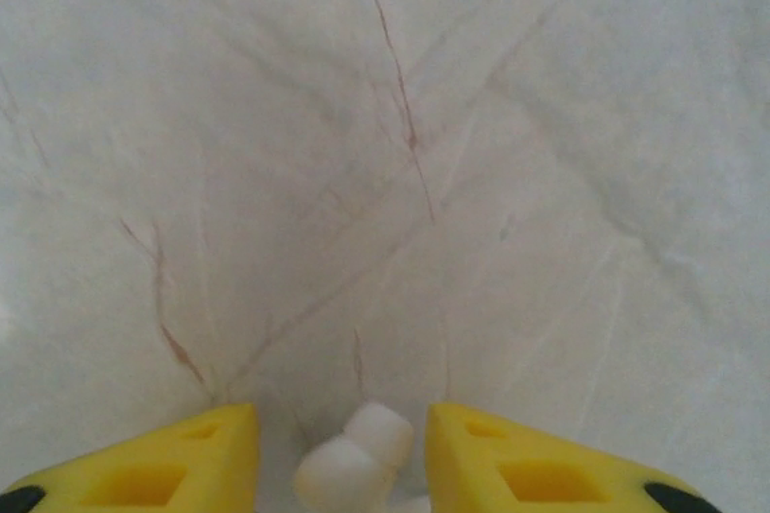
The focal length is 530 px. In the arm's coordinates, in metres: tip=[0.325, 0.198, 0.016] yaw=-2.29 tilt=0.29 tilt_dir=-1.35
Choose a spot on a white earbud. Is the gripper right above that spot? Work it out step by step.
White earbud: at (346, 477)
Where the gripper would land: (341, 432)
Offset right in the image ~ 0.000 m
Offset up in the image ~ -0.006 m
Image right, in the arm's axes = (cos(yaw), sin(yaw)) = (cos(-2.29), sin(-2.29)) = (-0.659, -0.752)
Image up, in the arm's axes = (-sin(yaw), cos(yaw)) = (0.752, -0.659)
Move = offset right * image right + offset up * image up = 0.000 * (-0.659, -0.752) + (-0.006) * (0.752, -0.659) = (-0.005, 0.004) m
Goal = tip + move = (0.325, 0.198) + (-0.005, 0.004) = (0.320, 0.202) m
Length of the move = sqrt((-0.005)**2 + 0.004**2) = 0.006 m
Lined up (within 0.02 m)? 0.006 < 0.02, so yes
